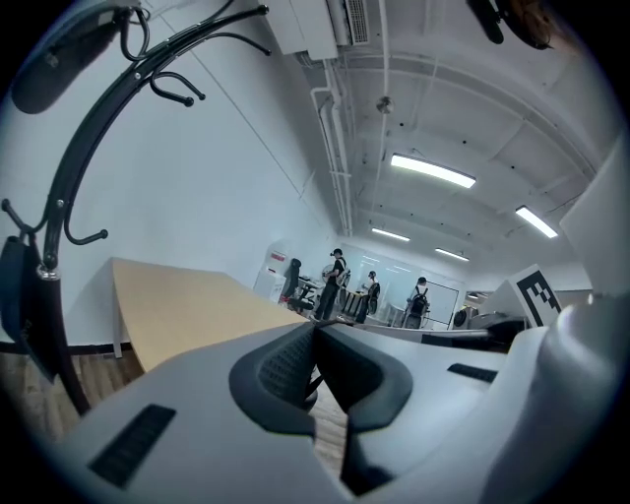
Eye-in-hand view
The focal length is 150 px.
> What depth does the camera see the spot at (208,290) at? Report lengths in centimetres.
89.6 cm
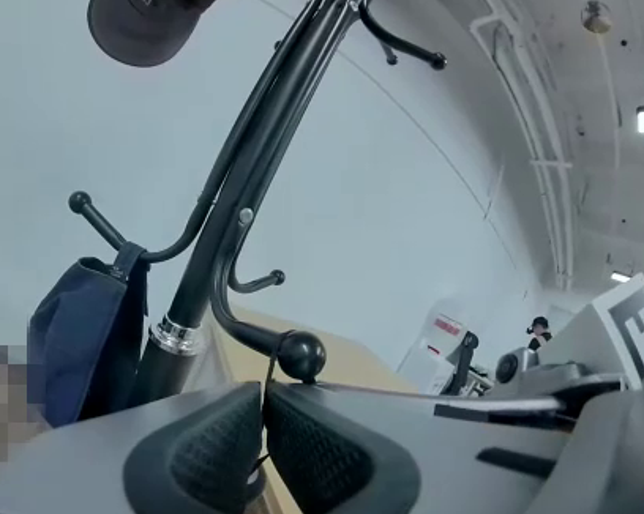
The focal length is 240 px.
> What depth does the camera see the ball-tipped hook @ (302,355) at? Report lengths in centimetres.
10.8 cm
